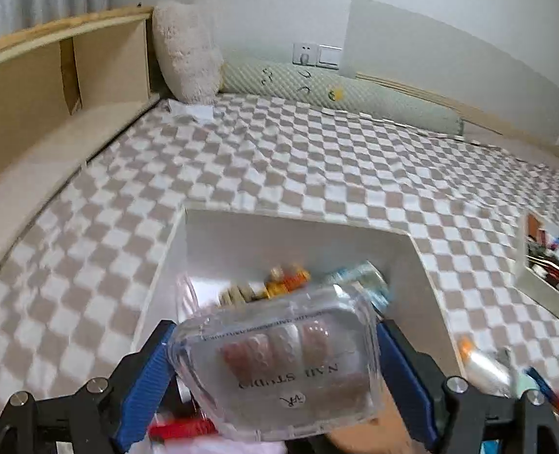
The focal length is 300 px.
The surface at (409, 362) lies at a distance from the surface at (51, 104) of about 93.5 cm.
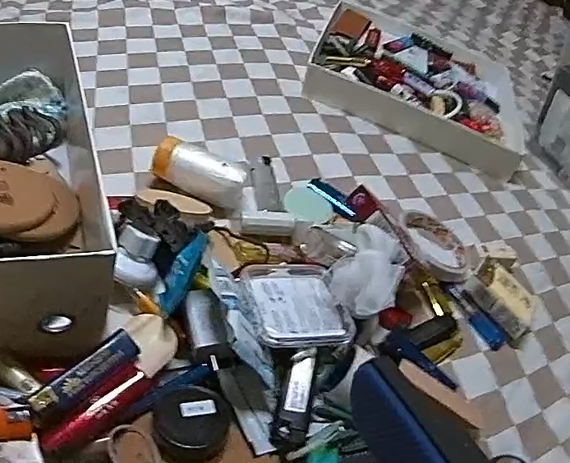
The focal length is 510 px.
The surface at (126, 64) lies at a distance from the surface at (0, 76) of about 18.5 cm.
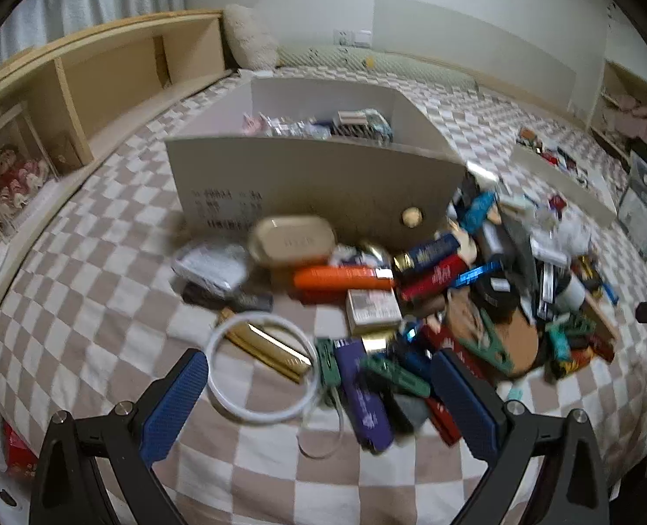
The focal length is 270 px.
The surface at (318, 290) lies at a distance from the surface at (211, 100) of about 67.1 cm.
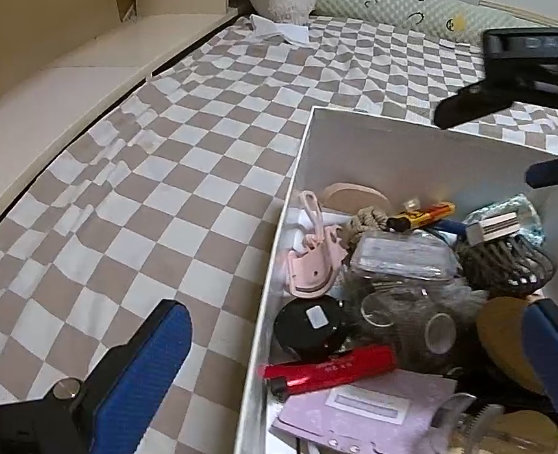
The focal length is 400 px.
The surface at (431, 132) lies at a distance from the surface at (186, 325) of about 29.5 cm.
